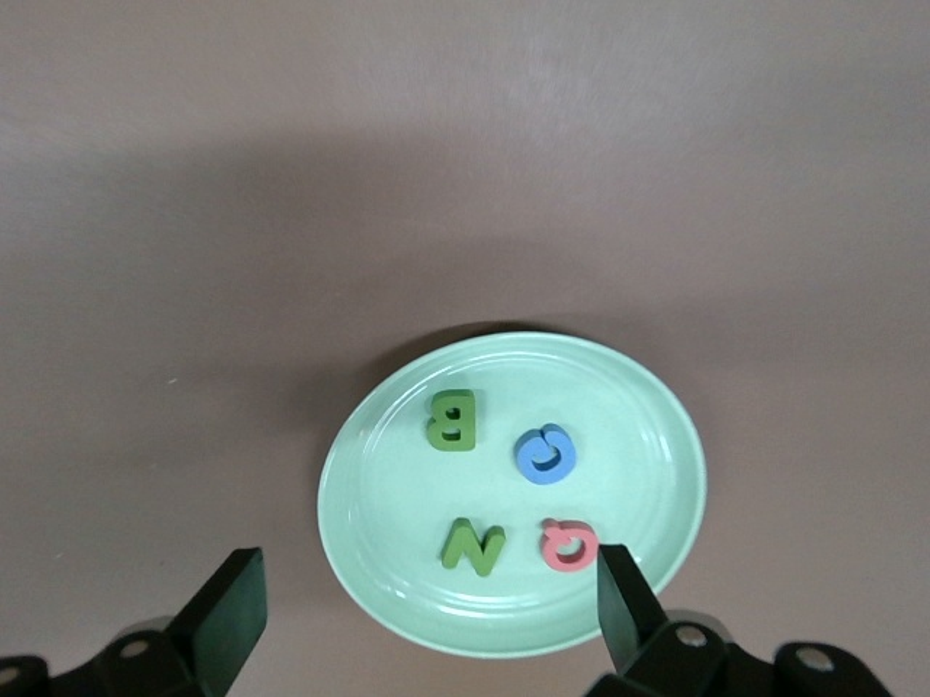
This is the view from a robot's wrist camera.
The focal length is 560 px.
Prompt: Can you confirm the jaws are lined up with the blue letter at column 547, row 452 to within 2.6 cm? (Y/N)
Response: N

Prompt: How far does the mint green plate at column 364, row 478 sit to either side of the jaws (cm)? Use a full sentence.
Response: Lining my fingers up with the mint green plate at column 364, row 478 takes a sideways move of 4.2 cm left.

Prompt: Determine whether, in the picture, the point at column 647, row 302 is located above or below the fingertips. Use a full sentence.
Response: The point at column 647, row 302 appears above the fingertips in the picture.

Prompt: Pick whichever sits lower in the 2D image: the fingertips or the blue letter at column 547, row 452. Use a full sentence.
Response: The fingertips are lower in the 2D image.

